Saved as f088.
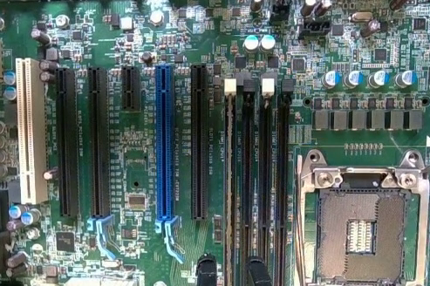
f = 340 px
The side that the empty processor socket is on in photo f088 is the right.
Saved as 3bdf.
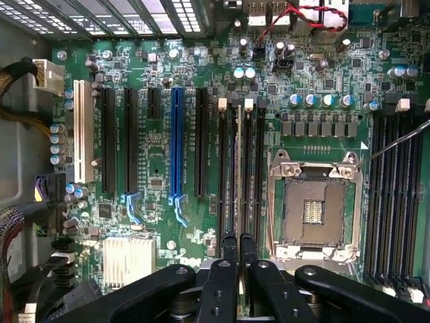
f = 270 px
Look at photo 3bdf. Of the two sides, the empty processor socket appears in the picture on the right.
